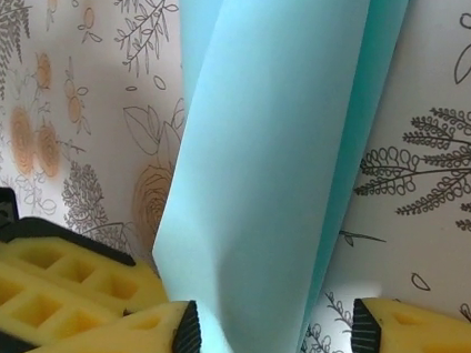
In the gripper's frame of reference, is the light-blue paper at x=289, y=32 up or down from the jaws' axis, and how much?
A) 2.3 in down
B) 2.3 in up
B
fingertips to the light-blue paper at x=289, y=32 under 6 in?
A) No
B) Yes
B
